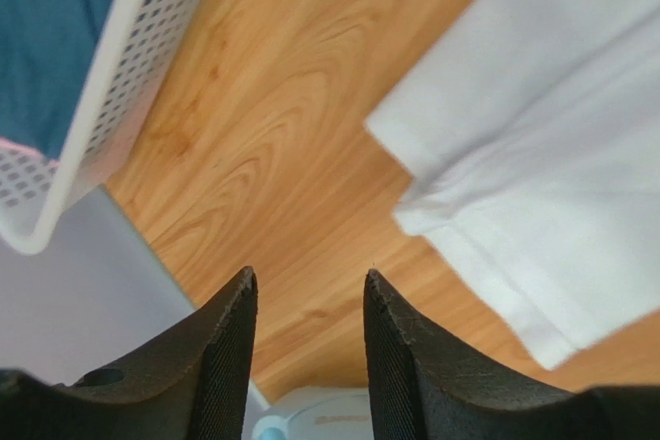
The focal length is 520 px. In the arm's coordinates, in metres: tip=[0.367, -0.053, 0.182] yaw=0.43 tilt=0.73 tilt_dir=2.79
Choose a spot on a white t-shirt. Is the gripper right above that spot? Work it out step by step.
White t-shirt: at (631, 127)
Going straight down, the gripper lands at: (479, 150)
Offset right in the picture ≈ 0.070 m
Offset up in the picture ≈ 0.023 m
Picture right, in the arm's axes = (cos(yaw), sin(yaw)) = (cos(0.43), sin(0.43)) = (0.909, 0.417)
Picture up, in the arm's axes = (-sin(yaw), cos(yaw)) = (-0.417, 0.909)
Move = offset right × picture right + offset up × picture up = 0.070 × (0.909, 0.417) + 0.023 × (-0.417, 0.909) = (0.054, 0.050) m
New position = tip + move = (0.367, -0.053) + (0.054, 0.050) = (0.421, -0.003) m
Distance to move = √(0.054² + 0.050²) = 0.074 m
Lined up (within 0.02 m)? 0.074 ≥ 0.02, so no
